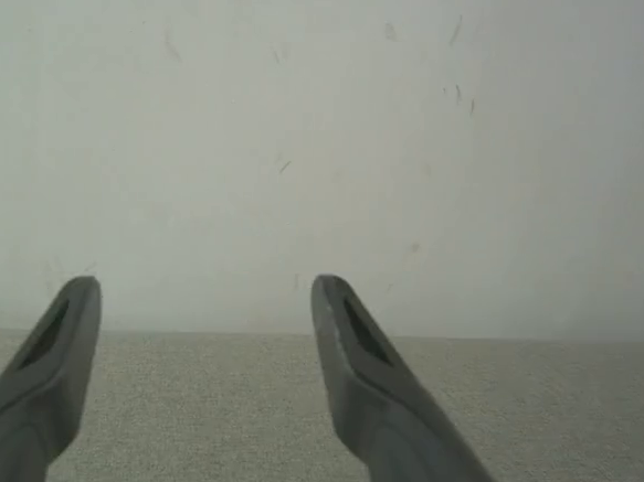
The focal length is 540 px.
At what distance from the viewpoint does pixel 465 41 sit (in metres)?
0.538

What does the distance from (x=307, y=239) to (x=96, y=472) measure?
1.131 feet

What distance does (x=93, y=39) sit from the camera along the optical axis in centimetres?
44.9

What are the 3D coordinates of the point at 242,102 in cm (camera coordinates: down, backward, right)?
(-13.1, -50.7, -7.5)

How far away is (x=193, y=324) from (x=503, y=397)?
0.321 meters

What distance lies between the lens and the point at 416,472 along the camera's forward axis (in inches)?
2.75

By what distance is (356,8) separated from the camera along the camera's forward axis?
0.499 metres

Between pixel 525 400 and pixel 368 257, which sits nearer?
pixel 525 400

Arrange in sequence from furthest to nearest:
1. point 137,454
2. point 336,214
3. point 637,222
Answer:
point 637,222
point 336,214
point 137,454

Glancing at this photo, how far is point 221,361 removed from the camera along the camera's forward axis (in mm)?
401

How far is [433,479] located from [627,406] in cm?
42.1

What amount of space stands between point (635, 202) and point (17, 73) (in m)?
0.658

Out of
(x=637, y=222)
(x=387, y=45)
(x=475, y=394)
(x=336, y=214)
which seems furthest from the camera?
(x=637, y=222)

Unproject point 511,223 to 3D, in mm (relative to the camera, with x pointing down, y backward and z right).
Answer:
(-19, -636, 201)

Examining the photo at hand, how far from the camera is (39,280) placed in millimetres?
529

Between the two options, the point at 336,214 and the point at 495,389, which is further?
the point at 336,214

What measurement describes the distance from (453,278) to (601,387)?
22.0cm

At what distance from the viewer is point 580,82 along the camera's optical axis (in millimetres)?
585

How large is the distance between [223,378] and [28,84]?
31.5 centimetres

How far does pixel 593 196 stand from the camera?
0.646m

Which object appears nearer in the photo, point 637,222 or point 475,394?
point 475,394

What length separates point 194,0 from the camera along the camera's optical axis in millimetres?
459

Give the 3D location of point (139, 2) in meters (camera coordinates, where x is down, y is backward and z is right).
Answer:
(-0.208, -0.448, -0.157)
